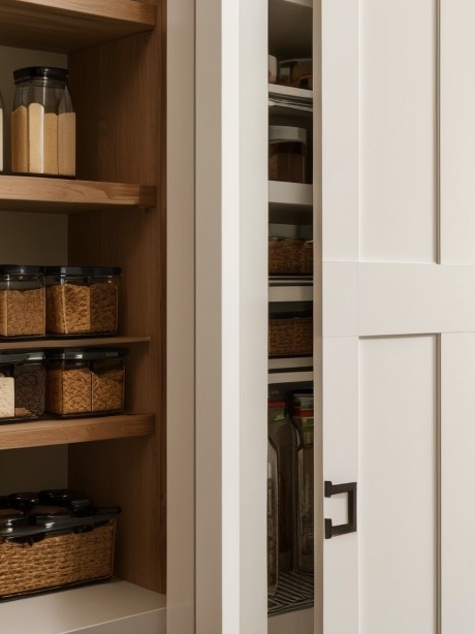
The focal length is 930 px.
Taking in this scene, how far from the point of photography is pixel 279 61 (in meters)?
1.88

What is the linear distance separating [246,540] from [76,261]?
2.12 feet

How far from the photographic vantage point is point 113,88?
65.1 inches

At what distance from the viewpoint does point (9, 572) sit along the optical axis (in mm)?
1521

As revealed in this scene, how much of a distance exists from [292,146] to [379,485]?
0.63 m

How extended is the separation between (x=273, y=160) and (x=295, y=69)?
223mm

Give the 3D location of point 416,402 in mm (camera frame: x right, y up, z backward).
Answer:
(321, -152, -1668)

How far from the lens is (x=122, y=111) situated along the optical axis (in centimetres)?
163

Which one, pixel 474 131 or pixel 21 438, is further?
pixel 474 131

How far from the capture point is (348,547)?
5.08ft

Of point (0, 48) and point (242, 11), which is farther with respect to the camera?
point (0, 48)

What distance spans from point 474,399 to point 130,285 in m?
0.68

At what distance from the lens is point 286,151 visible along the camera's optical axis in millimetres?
1704

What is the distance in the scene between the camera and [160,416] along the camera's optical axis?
1572mm

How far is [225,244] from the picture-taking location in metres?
1.42

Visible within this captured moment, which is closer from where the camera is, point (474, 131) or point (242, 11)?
point (242, 11)

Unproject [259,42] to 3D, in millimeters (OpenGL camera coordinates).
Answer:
(35, 437, -1469)

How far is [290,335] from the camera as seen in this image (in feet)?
5.53

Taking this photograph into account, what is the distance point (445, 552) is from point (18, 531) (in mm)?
762

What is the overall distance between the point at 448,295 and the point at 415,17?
51cm

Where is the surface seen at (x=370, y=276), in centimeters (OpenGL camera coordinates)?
(23, 7, -157)
